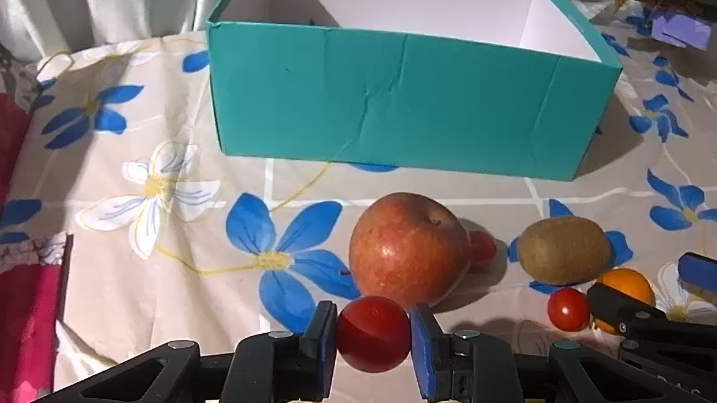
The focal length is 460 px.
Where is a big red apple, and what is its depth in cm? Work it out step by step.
Position in the image: (407, 245)
Edges: (353, 230), (466, 271)
Apparent size = √((466 − 353)² + (271 − 230)²) = 120 px
Actual size ≈ 6.3 cm
Depth = focal length × actual size / apparent size = 460 × 6.3 / 120 = 24.1 cm
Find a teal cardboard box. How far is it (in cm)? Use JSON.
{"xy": [343, 52], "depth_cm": 27.4}
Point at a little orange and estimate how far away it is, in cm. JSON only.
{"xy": [629, 281], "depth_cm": 23.7}
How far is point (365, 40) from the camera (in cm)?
26.7
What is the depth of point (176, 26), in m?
0.470
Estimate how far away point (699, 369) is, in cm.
12.9
